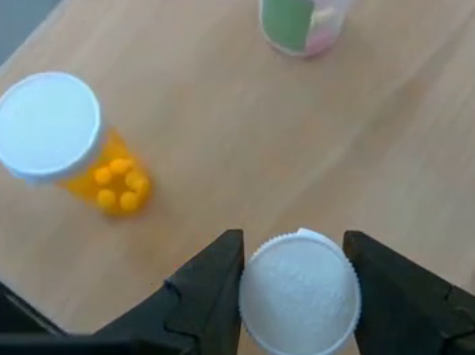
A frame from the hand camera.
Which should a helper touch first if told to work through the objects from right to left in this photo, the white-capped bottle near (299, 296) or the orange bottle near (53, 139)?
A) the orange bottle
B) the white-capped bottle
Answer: B
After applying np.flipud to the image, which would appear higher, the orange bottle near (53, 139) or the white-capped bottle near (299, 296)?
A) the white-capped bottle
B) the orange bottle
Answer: A
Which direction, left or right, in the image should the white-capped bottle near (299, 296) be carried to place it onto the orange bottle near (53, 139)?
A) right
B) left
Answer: B
